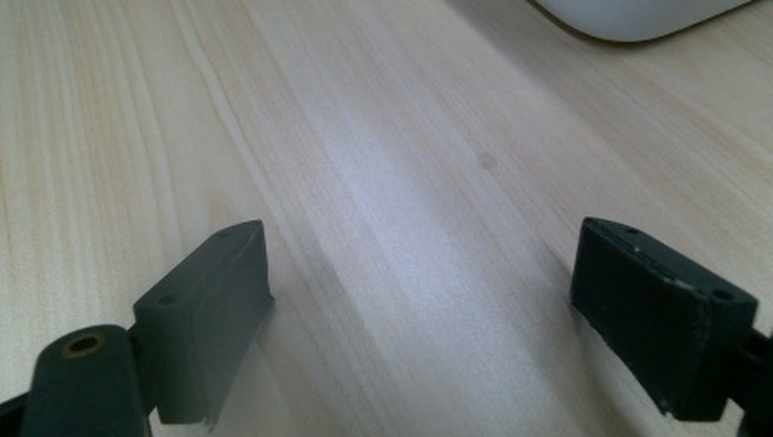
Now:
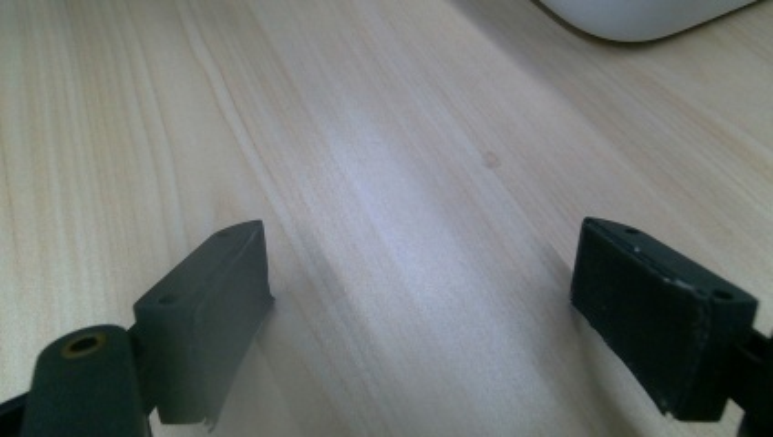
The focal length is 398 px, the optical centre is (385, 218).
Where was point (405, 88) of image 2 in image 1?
[401, 88]
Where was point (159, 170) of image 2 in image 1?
[155, 171]
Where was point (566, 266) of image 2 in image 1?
[563, 267]
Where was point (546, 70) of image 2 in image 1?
[542, 70]
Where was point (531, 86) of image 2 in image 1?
[527, 86]
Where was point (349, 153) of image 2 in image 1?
[345, 154]
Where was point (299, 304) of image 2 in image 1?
[295, 306]
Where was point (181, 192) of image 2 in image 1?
[176, 193]
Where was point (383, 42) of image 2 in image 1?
[379, 43]
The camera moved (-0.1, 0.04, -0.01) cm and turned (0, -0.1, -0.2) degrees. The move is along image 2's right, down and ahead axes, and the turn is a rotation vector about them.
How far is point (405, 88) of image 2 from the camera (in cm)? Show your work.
In image 1: (401, 88)
Lens distortion: small
Without the rotation = (401, 88) rotated by (0, 0.1, 0.2) degrees = (402, 88)
Shift in x = 402 - 405 = -3 px, too small to triangulate
Estimated depth ≈ 14.0 cm
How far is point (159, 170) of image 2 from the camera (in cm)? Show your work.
In image 1: (155, 171)
Lens distortion: small
Without the rotation = (155, 171) rotated by (0, 0.1, 0.2) degrees = (156, 170)
Shift in x = 156 - 159 = -3 px, too small to triangulate
Estimated depth ≈ 12.5 cm
